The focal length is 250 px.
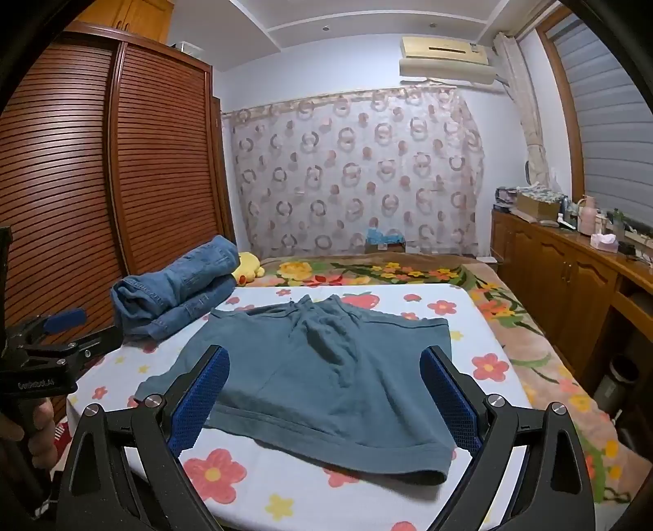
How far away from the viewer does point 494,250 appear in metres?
1.798

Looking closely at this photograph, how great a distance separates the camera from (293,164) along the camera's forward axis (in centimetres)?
200.7

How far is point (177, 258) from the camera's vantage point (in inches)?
40.74

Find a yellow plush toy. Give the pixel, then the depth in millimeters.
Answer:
[249,266], 1297 millimeters

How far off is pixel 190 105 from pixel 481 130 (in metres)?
2.088

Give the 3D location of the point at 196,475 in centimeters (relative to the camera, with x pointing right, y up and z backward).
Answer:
(-12.2, -18.7, -16.7)

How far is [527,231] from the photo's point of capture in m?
1.262

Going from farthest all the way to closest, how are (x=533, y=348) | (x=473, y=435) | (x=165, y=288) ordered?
(x=533, y=348), (x=165, y=288), (x=473, y=435)

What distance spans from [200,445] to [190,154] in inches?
50.51

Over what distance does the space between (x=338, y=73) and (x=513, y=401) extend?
92.21 inches

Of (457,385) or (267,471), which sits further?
(267,471)

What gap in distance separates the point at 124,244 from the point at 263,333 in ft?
2.453

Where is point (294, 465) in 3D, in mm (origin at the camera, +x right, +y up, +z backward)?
(-27, -169, -187)

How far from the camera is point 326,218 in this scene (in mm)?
2126

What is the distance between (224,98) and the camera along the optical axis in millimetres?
1881

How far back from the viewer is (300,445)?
205 mm

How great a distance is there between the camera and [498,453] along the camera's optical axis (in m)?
0.044

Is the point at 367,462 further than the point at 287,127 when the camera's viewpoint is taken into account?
No
